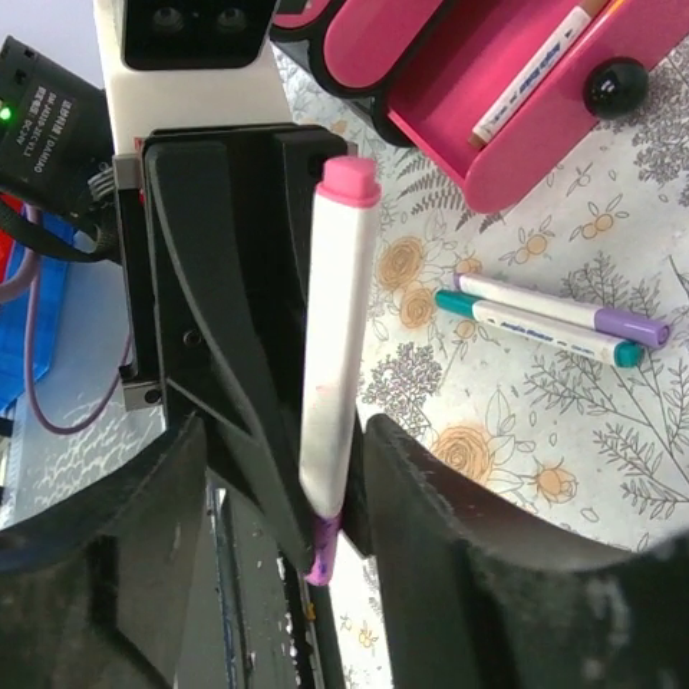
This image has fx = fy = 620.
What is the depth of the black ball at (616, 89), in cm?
30.0
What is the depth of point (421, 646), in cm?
8.9
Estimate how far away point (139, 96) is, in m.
0.190
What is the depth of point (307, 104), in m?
0.586
